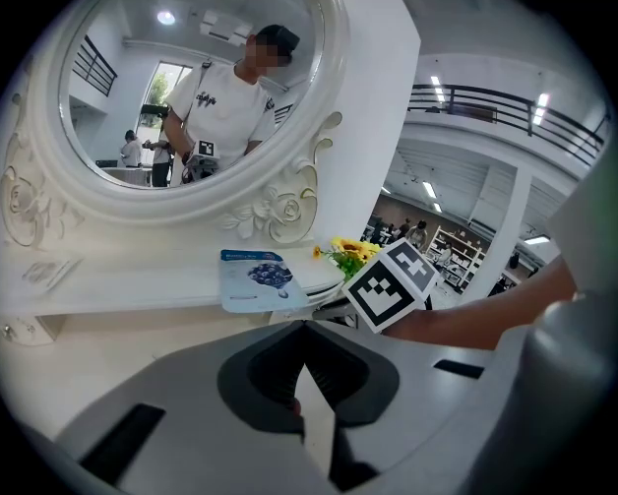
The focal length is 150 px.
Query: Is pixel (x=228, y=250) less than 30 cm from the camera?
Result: yes
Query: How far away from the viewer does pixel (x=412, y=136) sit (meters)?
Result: roughly 1.759 m
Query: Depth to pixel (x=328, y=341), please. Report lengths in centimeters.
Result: roughly 7.6 cm
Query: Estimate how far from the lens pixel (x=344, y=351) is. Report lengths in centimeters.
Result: roughly 6.5 cm
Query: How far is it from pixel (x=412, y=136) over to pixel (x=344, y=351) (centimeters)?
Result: roughly 300.4 cm
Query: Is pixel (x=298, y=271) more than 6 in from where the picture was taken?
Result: yes
